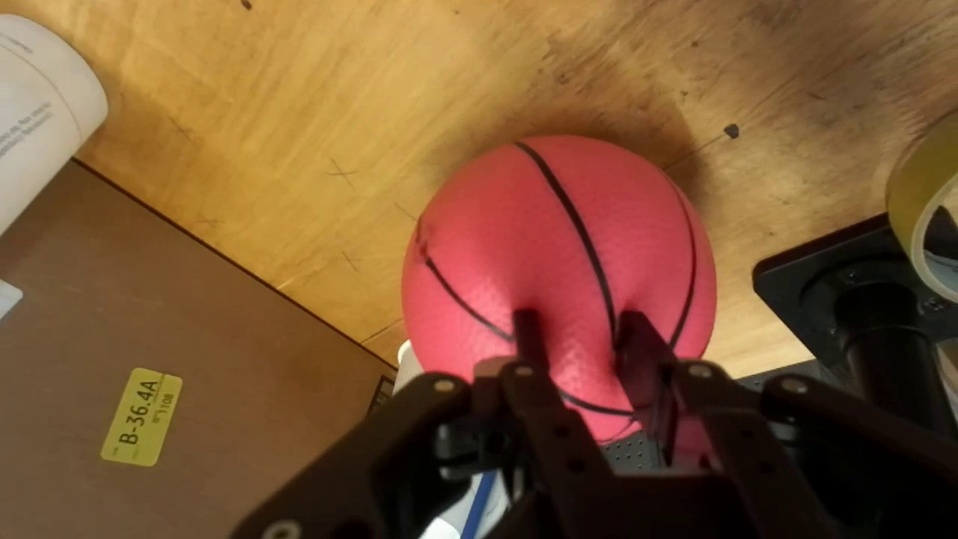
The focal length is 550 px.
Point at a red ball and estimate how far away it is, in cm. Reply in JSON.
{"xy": [560, 233], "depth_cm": 16.4}
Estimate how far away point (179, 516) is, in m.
0.280
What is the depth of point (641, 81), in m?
0.202
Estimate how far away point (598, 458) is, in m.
0.091
